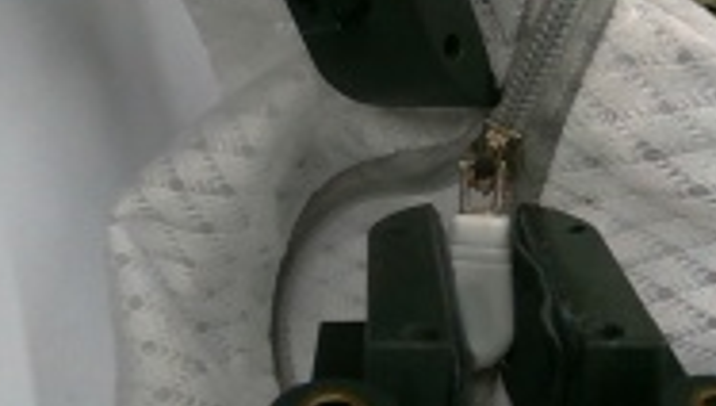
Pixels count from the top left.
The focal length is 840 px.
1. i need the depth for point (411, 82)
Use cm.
around 9.0 centimetres
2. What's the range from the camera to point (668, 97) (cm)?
around 8.4 centimetres
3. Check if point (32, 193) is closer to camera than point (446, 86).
no
